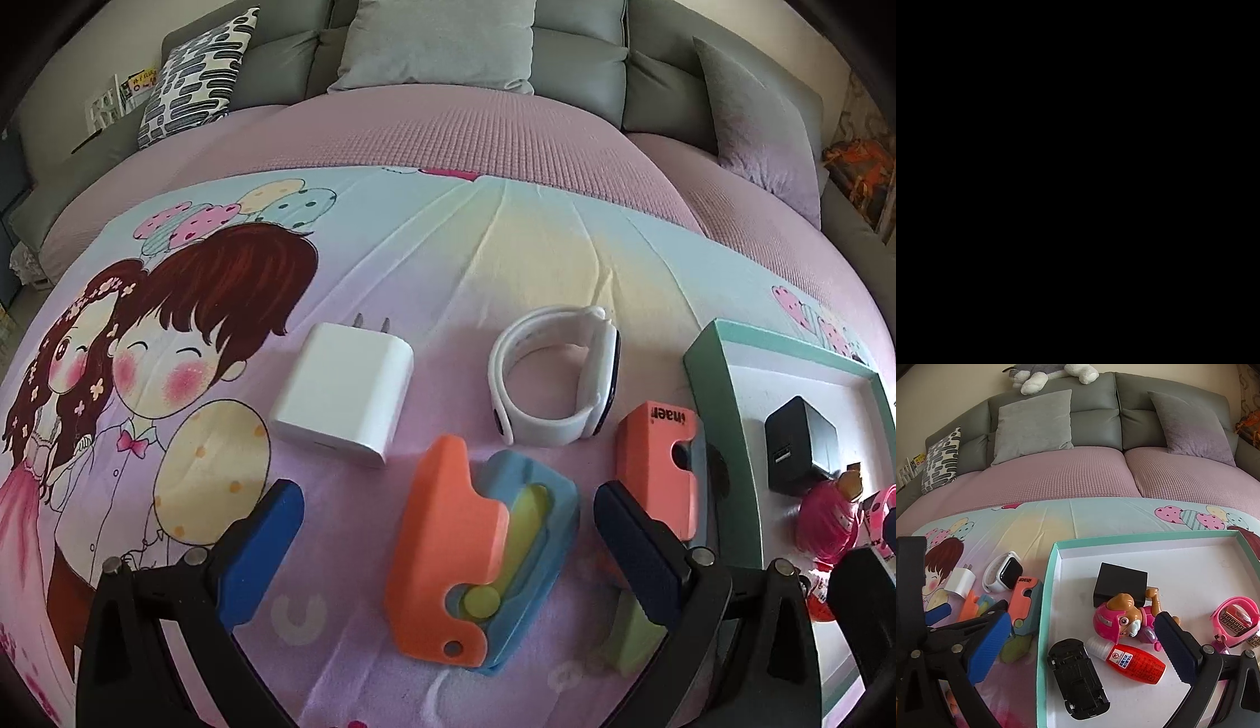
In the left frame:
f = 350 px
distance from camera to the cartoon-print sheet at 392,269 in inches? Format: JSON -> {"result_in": 6.7}
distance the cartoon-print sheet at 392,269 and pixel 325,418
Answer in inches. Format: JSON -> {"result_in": 3.8}
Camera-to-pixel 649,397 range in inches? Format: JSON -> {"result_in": 5.4}
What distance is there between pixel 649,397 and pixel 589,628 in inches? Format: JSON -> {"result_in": 4.0}
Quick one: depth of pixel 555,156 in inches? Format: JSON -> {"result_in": 11.7}
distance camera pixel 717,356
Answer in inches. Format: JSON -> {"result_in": 4.6}
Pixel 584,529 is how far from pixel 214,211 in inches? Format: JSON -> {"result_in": 12.9}
